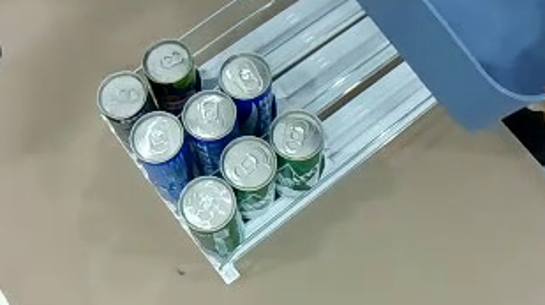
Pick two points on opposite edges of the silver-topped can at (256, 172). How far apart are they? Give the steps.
True size ≈ 4.5 cm
Opposite edges: (231, 184), (276, 163)
Size in pixels = √((276 − 231)² + (184 − 163)²) = 50 px
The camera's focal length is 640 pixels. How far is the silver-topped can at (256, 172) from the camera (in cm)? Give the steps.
Depth = focal length × true size / size in pixels = 640 × 4.5 / 50 = 57.6 cm
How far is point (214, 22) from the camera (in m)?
0.781
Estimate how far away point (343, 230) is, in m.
0.704
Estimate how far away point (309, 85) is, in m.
0.751
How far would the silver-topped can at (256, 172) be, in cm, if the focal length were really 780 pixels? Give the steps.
Depth = focal length × true size / size in pixels = 780 × 4.5 / 50 = 70.2 cm
